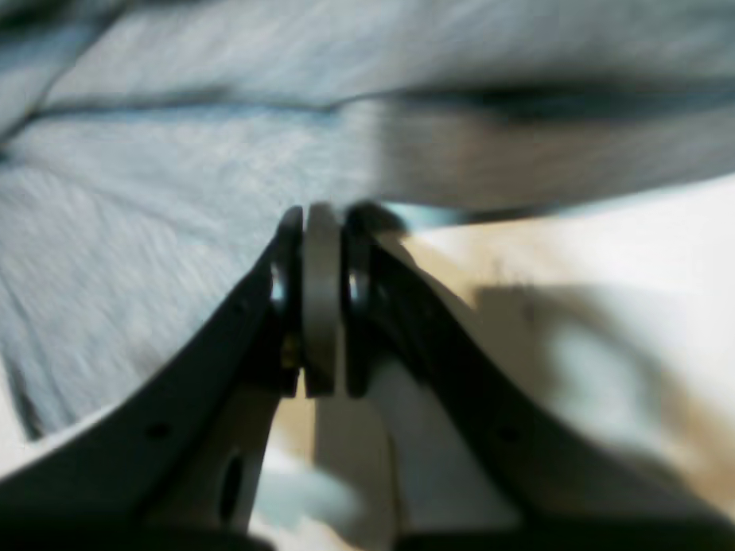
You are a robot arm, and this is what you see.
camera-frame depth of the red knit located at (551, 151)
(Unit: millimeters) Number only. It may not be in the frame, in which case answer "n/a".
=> n/a
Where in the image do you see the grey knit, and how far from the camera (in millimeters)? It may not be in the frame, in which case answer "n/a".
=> (139, 230), 139 mm
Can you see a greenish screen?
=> No.
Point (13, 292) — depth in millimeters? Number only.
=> 161
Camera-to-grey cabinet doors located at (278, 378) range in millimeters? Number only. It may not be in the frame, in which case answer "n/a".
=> n/a
